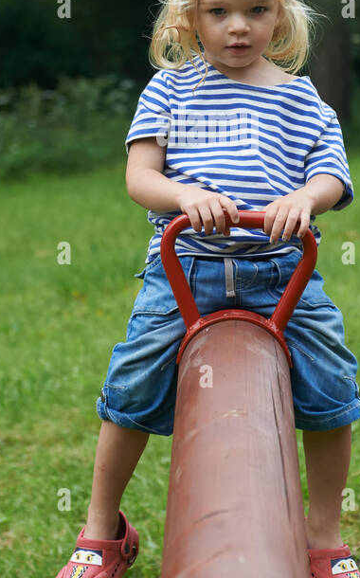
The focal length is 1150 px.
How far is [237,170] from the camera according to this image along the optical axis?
2308 mm

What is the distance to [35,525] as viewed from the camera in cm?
362

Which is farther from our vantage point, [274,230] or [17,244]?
[17,244]

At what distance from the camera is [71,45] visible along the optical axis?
19.0 metres

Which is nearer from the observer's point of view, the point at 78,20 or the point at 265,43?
the point at 265,43

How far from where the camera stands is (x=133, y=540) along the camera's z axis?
8.61ft

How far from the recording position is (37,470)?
404 cm

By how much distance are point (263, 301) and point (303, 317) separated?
0.33 ft

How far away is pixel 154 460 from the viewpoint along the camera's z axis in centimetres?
401

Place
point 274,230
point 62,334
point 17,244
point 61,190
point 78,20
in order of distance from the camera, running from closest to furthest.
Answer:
point 274,230 < point 62,334 < point 17,244 < point 61,190 < point 78,20

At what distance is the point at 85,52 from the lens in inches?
752

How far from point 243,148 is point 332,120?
0.90ft

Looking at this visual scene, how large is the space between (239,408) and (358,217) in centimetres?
644

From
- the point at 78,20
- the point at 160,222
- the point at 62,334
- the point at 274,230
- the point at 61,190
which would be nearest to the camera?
the point at 274,230

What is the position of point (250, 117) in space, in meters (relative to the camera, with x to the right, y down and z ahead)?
(0.15, -0.36, 2.38)

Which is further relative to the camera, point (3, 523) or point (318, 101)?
point (3, 523)

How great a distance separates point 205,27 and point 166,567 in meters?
1.18

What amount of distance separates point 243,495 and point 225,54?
1.09m

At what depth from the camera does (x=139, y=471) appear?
12.8 ft

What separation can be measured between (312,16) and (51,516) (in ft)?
5.75

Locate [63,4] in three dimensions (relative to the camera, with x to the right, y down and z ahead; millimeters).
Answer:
(-704, -1719, 6847)

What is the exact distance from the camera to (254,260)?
2249 millimetres

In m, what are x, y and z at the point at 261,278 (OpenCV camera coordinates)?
(0.16, -0.02, 2.24)
